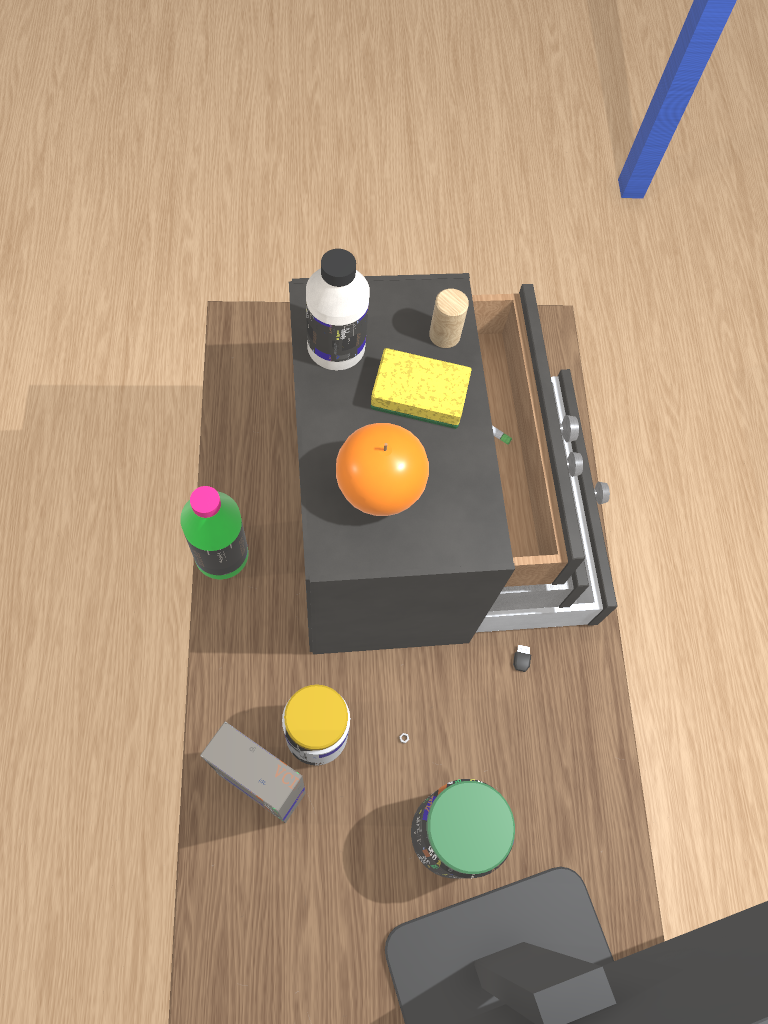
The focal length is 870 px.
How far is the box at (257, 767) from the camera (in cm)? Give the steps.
Actual size ≈ 4.3 cm
Edge pixels: (241, 791), (268, 752)
Size in pixels = √((268 - 241)² + (791 - 752)²) = 47 px
Distance = focal length · actual size / size in pixels = 870 · 4.3 / 47 = 79.6 cm
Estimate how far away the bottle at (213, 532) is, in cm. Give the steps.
Actual size ≈ 5.9 cm
Edge pixels: (186, 539), (242, 525)
Size in pixels = √((242 - 186)² + (539 - 525)²) = 58 px
Distance = focal length · actual size / size in pixels = 870 · 5.9 / 58 = 88.5 cm
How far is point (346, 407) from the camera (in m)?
0.820
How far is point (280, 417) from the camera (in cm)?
110.8
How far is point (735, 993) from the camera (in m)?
0.552
